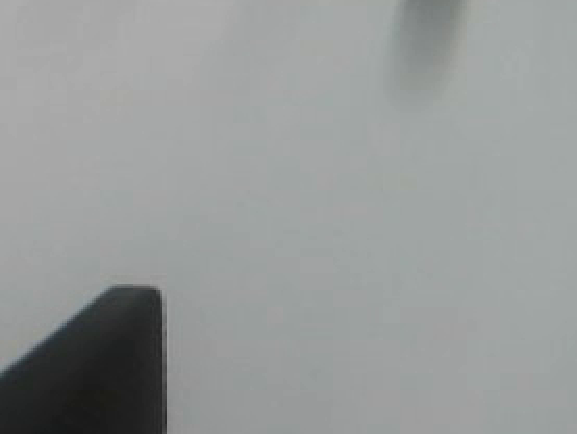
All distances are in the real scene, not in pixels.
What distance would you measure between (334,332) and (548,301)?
0.085 meters

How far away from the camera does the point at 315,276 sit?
0.426 metres

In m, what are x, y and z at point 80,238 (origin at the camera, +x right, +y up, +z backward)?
(-0.083, -0.008, -0.446)

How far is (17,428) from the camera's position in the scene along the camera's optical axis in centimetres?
9.1

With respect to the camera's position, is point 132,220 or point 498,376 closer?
point 498,376

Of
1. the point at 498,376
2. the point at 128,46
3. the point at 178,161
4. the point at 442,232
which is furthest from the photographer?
the point at 128,46

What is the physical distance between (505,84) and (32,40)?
228mm

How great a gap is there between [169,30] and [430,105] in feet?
0.447

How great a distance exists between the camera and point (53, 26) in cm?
52.5

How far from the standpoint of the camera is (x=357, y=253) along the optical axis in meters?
0.431

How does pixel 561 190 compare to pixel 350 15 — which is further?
pixel 350 15

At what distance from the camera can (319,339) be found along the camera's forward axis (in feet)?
1.340

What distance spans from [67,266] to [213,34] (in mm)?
141

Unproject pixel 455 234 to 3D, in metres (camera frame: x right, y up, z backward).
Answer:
(0.069, -0.008, -0.432)

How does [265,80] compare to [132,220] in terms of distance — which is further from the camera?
[265,80]

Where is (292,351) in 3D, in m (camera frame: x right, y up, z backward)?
(0.002, -0.050, -0.407)

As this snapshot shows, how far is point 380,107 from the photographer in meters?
0.478

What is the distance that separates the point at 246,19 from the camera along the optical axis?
1.704 ft

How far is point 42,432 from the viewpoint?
0.092 m

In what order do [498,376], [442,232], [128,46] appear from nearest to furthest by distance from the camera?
[498,376] → [442,232] → [128,46]

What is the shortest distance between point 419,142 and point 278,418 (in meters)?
0.140

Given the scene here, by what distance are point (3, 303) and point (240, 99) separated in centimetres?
13.4

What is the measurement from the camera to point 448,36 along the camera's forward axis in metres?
0.503
